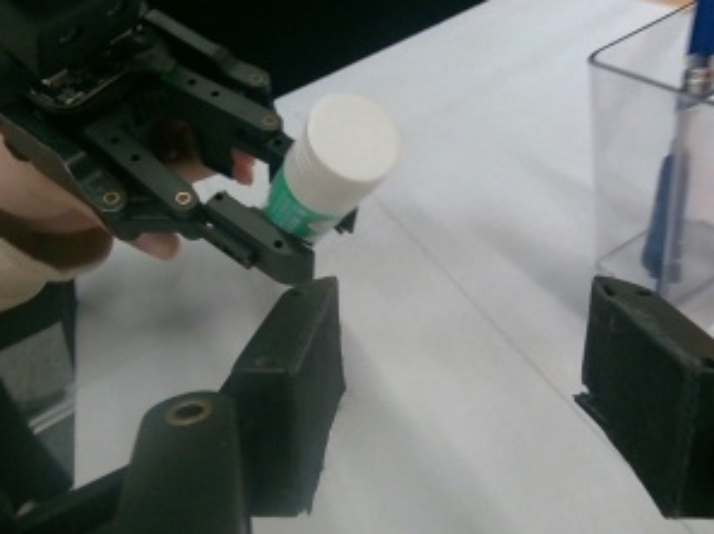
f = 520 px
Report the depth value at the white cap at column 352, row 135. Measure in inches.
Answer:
The depth of the white cap at column 352, row 135 is 6.1 in.
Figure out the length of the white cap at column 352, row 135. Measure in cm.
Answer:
The estimated length of the white cap at column 352, row 135 is 3.8 cm.
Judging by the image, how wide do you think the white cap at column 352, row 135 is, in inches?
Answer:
Side to side, the width of the white cap at column 352, row 135 is about 1.0 in.
